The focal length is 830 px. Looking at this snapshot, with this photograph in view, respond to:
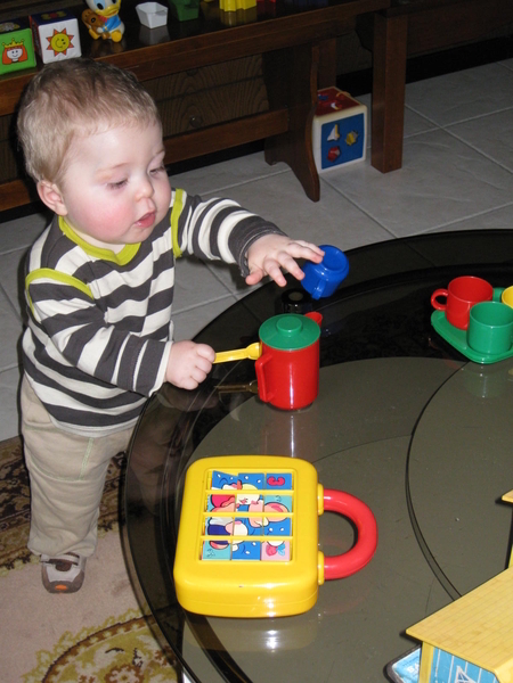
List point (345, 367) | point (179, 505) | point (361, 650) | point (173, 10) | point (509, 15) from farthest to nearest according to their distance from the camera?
point (509, 15)
point (173, 10)
point (345, 367)
point (179, 505)
point (361, 650)

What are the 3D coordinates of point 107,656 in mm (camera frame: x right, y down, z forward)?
(-206, 437, 1147)

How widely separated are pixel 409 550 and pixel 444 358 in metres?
0.31

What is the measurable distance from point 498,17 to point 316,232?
86 cm

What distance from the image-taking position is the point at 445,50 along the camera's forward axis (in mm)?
2674

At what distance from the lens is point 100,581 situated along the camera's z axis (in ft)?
4.12

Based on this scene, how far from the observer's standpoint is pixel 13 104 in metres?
1.66

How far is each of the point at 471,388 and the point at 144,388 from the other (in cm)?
40

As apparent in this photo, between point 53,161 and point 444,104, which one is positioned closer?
point 53,161

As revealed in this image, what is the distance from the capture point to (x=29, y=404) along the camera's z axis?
115cm

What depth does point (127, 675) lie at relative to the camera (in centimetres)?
112

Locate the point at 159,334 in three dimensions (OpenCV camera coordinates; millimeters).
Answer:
(-134, -10, 1137)

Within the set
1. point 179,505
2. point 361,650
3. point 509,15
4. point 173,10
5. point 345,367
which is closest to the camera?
point 361,650

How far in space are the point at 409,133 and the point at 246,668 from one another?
192 cm

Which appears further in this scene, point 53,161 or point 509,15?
point 509,15

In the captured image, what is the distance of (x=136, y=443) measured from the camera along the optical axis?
0.98 m

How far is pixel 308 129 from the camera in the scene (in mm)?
2074

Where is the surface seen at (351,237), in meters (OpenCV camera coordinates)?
(0.23, -0.25, 1.97)

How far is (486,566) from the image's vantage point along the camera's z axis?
82 cm

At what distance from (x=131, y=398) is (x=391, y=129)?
130 cm

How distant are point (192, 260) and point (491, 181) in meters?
0.83

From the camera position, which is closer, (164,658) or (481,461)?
(481,461)

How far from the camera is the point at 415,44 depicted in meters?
2.18
